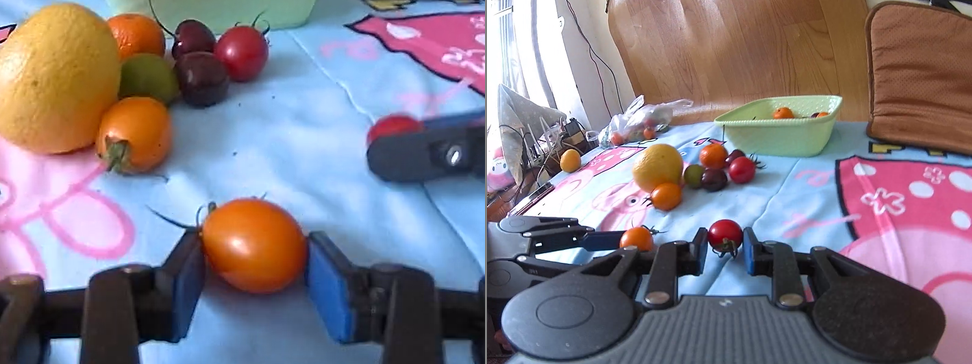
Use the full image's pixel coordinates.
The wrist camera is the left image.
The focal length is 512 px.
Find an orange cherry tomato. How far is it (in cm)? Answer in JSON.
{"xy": [254, 255], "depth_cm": 13.7}
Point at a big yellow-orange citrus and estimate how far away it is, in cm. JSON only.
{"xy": [52, 78], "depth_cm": 18.5}
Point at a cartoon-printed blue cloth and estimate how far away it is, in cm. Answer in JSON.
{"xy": [283, 121], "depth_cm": 24.2}
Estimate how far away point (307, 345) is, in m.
0.14
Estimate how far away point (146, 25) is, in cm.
27.4
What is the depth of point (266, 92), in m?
0.27
